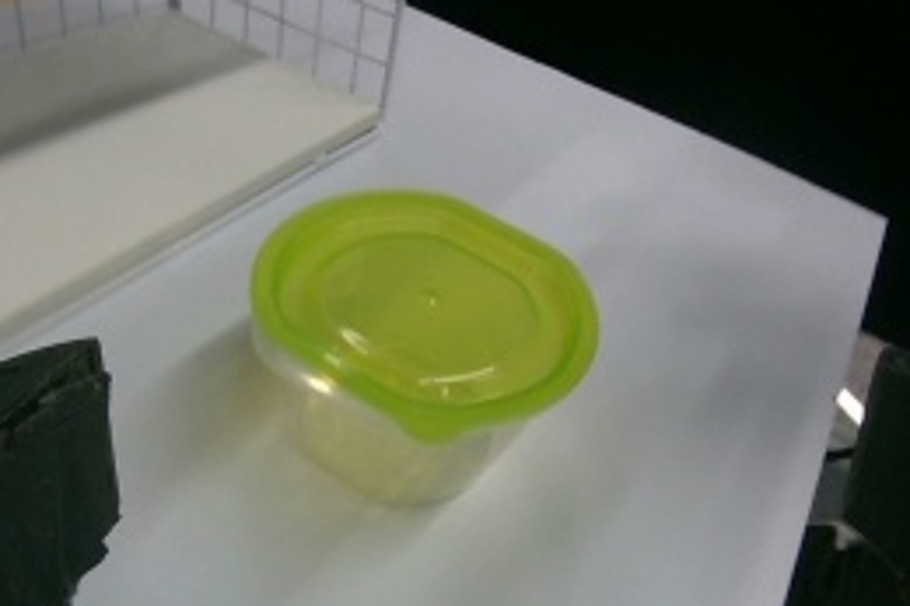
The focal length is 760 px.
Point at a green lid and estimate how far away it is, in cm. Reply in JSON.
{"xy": [421, 303], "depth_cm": 23.6}
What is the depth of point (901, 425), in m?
0.078
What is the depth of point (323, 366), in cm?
20.0
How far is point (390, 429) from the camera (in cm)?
19.5
